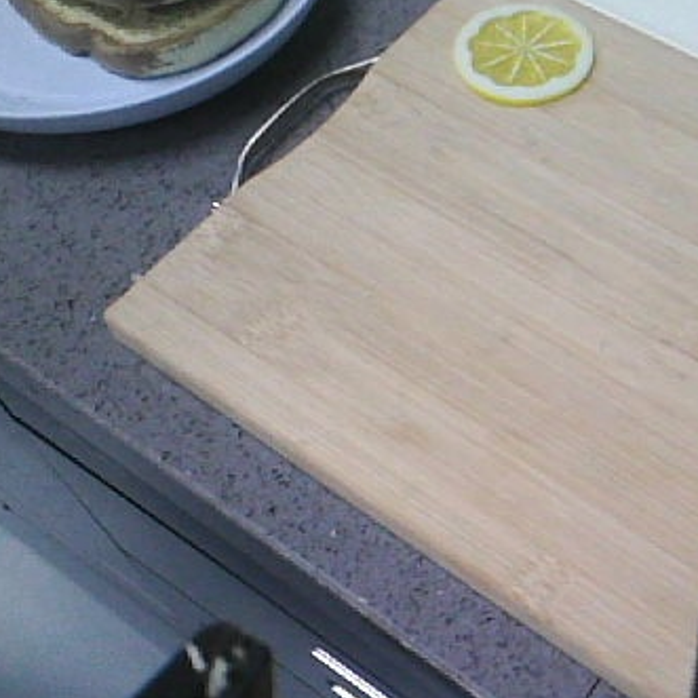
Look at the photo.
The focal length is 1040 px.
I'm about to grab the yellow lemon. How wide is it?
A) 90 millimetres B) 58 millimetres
B
